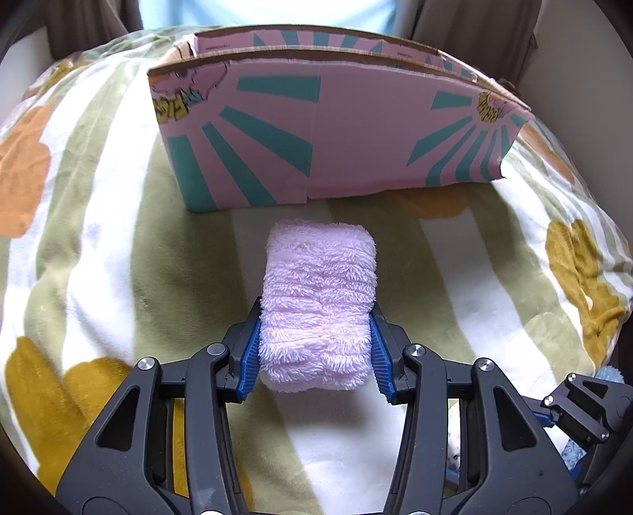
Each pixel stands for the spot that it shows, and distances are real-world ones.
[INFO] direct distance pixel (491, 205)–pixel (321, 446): 25 centimeters.
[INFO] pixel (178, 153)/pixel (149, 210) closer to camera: Pixel (178, 153).
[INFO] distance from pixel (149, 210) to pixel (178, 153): 6 centimeters.
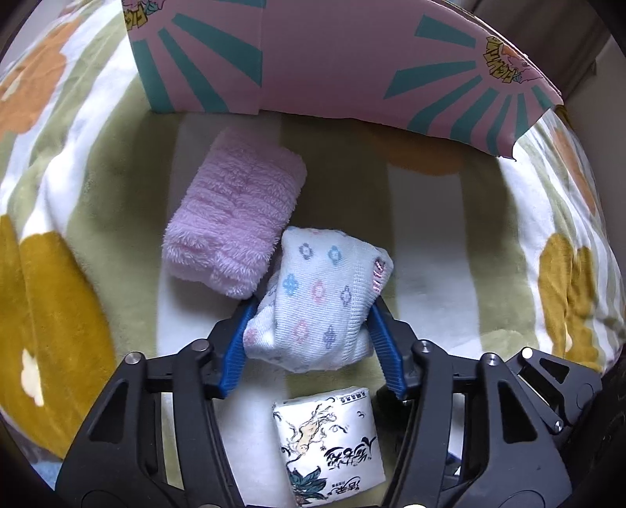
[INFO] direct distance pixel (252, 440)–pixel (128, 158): 19 centimeters.
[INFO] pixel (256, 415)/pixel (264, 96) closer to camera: Pixel (256, 415).
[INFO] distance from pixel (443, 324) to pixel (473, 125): 15 centimeters.
